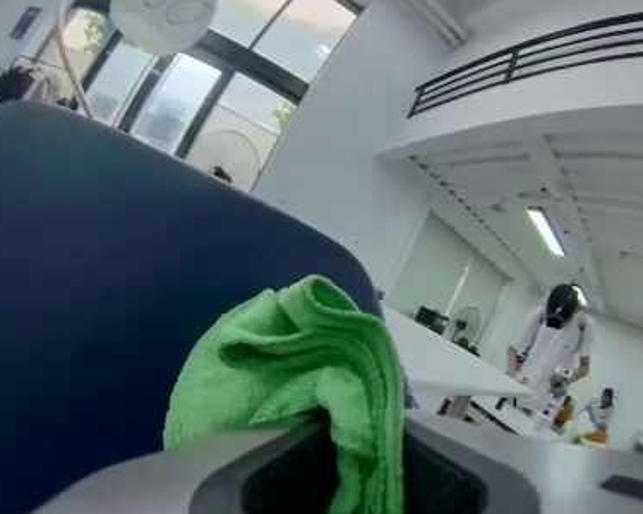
Comparing point (559, 122) with point (275, 153), the nearer to the camera is point (559, 122).
Depth comparison of point (266, 137) and point (484, 163): the farther is point (266, 137).
The direct distance between point (275, 153) and point (374, 221) works out to 1.62 m.
